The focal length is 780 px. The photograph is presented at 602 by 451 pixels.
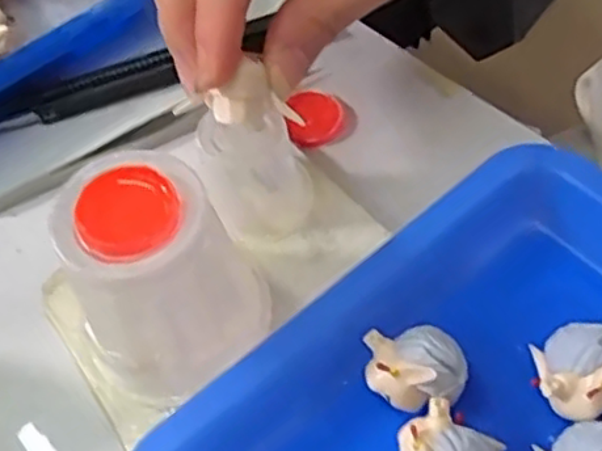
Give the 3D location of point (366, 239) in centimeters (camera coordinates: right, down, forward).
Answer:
(2.2, 0.5, 25.7)

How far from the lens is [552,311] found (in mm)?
245

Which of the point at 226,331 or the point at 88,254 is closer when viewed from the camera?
the point at 88,254

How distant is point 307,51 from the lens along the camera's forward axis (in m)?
0.239

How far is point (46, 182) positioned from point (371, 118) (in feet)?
0.405

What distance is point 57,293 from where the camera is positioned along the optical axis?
0.259 meters

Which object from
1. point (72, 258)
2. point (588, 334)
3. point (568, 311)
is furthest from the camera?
point (568, 311)

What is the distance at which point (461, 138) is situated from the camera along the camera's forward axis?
28.7 cm

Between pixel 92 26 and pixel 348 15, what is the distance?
0.116 m

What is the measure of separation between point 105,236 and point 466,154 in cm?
14.2

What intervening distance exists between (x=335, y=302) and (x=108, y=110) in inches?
5.44

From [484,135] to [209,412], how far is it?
0.144m

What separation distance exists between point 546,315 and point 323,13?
4.59 inches

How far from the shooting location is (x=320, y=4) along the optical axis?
0.234 meters

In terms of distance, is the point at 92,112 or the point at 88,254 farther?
the point at 92,112

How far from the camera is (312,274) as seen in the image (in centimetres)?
25.2

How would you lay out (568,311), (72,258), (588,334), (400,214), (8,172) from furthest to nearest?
(8,172) → (400,214) → (568,311) → (588,334) → (72,258)

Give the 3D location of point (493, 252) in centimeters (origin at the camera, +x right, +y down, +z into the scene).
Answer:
(6.4, 0.9, 25.7)

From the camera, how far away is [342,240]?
259mm

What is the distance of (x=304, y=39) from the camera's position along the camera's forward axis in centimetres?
23.6

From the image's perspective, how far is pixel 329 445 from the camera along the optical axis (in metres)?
0.228

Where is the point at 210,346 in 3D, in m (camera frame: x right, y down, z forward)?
(-0.026, 0.035, 0.228)

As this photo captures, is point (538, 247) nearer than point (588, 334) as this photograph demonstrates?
No
